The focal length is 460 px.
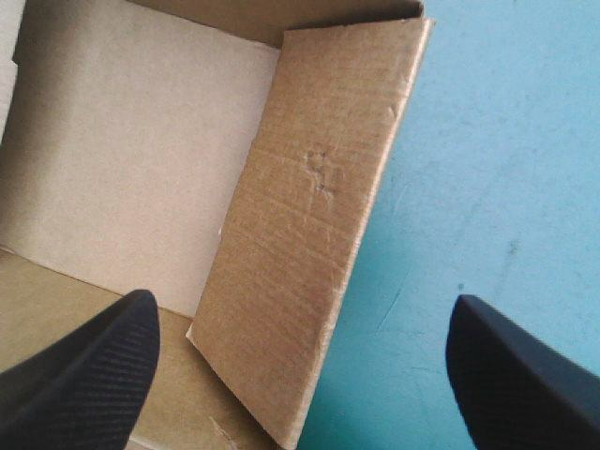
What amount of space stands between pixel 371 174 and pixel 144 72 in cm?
19.0

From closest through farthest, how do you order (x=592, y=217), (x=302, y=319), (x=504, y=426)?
(x=504, y=426) < (x=302, y=319) < (x=592, y=217)

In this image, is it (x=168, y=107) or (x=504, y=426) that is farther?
(x=168, y=107)

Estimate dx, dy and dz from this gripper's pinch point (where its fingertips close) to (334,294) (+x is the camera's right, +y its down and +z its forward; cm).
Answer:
(1.2, 0.3, 5.5)

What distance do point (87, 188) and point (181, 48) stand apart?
0.356 feet

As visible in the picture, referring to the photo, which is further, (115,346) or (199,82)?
(199,82)

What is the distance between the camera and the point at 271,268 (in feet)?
0.707

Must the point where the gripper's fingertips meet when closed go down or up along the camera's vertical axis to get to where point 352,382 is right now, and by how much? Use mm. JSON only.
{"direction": "down", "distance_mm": 78}

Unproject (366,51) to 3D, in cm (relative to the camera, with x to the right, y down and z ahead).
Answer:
(2.8, -6.3, 19.2)

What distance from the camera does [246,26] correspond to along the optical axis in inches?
10.69

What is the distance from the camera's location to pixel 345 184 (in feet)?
0.610

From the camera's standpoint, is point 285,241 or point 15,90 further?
point 15,90

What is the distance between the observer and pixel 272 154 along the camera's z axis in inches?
9.41

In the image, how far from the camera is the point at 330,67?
0.692 ft

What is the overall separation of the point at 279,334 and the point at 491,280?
0.485 ft

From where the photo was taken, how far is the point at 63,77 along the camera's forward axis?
30.3cm

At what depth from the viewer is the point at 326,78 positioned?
21.1 cm

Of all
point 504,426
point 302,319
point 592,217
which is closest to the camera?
point 504,426

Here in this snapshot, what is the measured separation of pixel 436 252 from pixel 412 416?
100 millimetres

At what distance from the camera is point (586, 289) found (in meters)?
0.273

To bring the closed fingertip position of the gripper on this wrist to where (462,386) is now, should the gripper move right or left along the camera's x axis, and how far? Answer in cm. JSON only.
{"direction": "right", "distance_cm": 3.8}

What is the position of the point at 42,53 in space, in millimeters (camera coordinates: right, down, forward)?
(-167, -97, 305)

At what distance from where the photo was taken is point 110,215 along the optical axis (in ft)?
0.985

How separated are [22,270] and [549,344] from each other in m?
0.322

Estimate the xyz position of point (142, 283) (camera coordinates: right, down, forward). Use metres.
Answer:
(-0.100, 0.051, 0.298)

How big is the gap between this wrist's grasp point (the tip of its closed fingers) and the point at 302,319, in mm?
68
